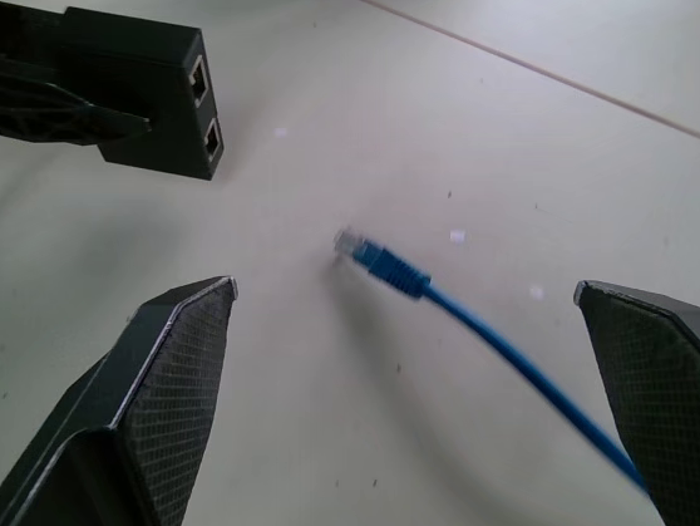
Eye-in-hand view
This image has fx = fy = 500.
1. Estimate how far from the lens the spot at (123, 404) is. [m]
0.059 m
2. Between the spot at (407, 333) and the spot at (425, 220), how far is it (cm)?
4.8 cm
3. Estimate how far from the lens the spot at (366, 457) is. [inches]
5.8 in
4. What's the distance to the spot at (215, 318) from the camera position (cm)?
9.0 cm
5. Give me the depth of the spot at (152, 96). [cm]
14.2 cm
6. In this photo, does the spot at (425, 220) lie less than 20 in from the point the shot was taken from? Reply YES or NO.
YES
